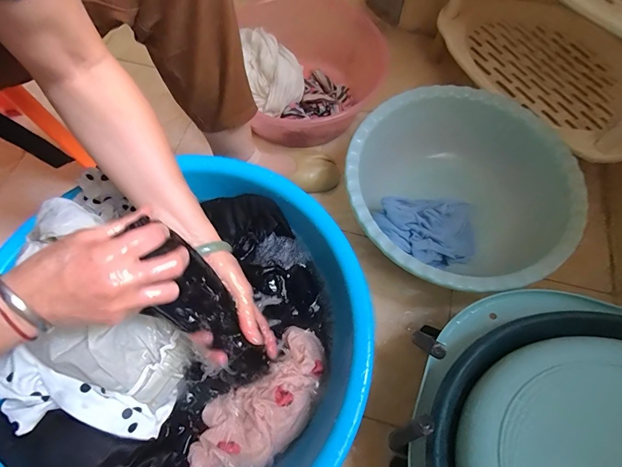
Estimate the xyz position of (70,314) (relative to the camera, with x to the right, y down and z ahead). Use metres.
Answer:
(-0.197, 0.066, 0.284)

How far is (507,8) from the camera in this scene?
0.760 meters

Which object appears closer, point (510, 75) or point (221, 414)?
point (221, 414)

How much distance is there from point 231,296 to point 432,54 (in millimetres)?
802

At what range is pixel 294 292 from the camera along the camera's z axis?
531 mm

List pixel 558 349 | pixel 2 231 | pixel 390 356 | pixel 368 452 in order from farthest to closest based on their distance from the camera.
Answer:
pixel 2 231
pixel 390 356
pixel 368 452
pixel 558 349

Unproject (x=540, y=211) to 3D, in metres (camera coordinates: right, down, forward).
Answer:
(0.386, -0.038, 0.585)

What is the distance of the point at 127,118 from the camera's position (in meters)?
0.334

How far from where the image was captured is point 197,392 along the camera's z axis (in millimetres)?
466

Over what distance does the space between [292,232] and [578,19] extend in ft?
2.542

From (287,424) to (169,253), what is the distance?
28.4 cm

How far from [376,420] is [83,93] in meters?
0.558

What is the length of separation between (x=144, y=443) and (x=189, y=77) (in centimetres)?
44.2

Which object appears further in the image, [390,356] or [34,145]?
[390,356]

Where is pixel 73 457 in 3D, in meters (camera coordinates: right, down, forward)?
(-0.263, 0.248, 0.384)

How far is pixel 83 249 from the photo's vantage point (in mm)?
279

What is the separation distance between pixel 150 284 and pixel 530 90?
79.7cm

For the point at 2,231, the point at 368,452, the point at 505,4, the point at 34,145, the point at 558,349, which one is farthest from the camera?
the point at 505,4

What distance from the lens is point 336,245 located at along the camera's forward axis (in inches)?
18.59

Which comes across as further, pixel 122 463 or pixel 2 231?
pixel 2 231

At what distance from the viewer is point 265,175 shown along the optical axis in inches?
20.12

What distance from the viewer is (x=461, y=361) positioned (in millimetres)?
405

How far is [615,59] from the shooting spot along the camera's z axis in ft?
2.376
